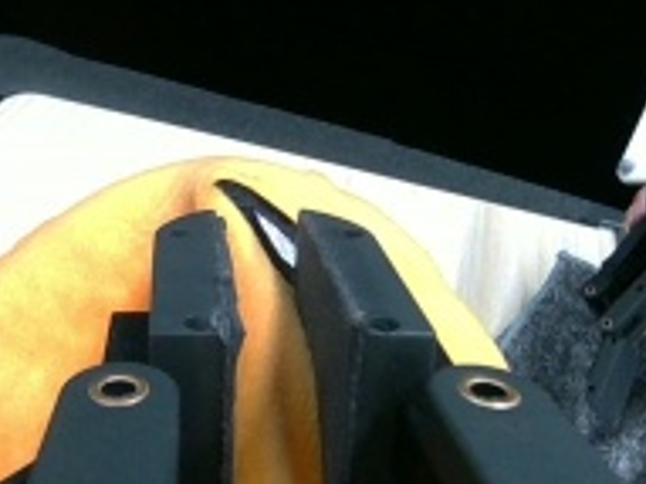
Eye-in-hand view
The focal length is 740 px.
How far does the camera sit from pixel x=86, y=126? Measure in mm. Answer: I'd say 593 mm.
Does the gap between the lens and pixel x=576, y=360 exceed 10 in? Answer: yep
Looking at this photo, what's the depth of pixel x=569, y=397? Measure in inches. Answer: Roughly 16.9 in from the viewpoint.
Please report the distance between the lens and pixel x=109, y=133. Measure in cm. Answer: It's 58.9 cm away.
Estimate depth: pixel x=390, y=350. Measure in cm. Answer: I'd estimate 7.6 cm.
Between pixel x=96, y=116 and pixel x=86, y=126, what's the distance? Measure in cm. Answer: Just about 1.8 cm.
